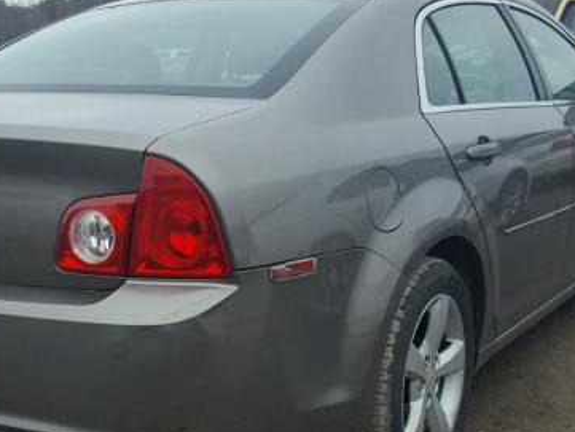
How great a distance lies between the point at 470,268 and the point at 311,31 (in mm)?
966

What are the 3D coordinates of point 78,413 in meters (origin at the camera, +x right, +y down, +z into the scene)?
(-0.48, 0.45, 2.08)

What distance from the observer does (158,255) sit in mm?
2075

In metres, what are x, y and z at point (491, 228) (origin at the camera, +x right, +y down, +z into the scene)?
(0.67, 0.04, 3.11)

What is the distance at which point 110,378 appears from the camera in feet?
6.71

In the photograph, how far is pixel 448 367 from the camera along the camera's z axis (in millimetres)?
2958

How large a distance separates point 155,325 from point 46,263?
1.08ft

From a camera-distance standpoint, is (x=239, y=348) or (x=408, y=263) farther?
(x=408, y=263)

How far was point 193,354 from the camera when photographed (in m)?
2.04

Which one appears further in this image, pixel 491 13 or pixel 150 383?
pixel 491 13

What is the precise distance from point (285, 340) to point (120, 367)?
1.32ft

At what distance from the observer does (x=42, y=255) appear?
2.15 meters

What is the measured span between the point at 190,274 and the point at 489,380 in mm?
2195

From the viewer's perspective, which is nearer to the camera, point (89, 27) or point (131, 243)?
point (131, 243)

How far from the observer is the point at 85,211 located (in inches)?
82.9

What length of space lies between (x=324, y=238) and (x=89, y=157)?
606mm

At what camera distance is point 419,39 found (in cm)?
305

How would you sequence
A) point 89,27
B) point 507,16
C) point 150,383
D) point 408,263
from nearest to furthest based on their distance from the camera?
point 150,383 < point 408,263 < point 89,27 < point 507,16

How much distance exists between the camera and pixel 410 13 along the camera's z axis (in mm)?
3072

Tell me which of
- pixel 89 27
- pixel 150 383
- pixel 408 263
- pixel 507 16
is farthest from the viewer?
pixel 507 16

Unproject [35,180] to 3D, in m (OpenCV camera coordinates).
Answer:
(-0.59, -0.08, 2.15)

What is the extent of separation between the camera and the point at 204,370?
205 centimetres

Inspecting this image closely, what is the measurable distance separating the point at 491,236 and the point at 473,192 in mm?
204
